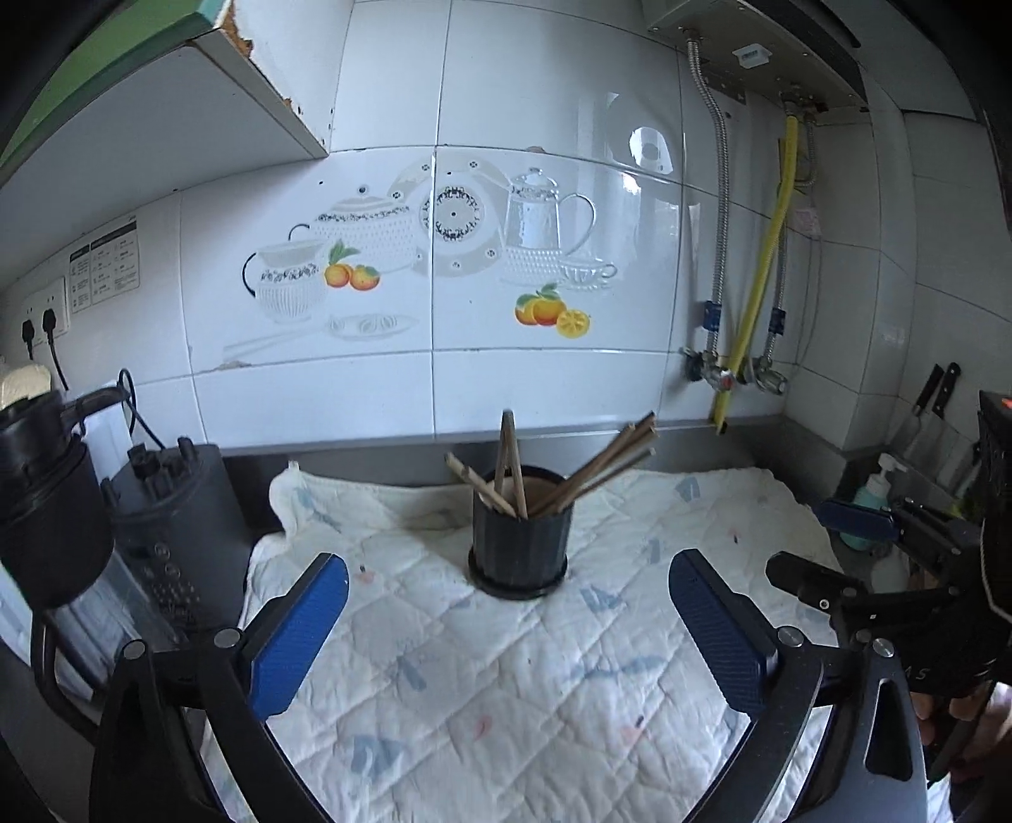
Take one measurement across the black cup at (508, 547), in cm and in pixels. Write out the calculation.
Physical size ≈ 9.6 cm
Opposite edges: (473, 544), (565, 553)
Size in pixels = √((565 − 473)² + (553 − 544)²) = 92 px
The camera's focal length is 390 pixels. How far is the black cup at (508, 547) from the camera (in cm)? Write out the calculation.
Distance = focal length × physical size ÷ size in pixels = 390 × 9.6 ÷ 92 = 40.7 cm
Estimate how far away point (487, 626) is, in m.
0.353
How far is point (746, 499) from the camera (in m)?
0.535
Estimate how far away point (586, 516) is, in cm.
51.9
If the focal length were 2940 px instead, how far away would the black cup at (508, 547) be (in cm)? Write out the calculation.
Distance = focal length × physical size ÷ size in pixels = 2940 × 9.6 ÷ 92 = 306.8 cm
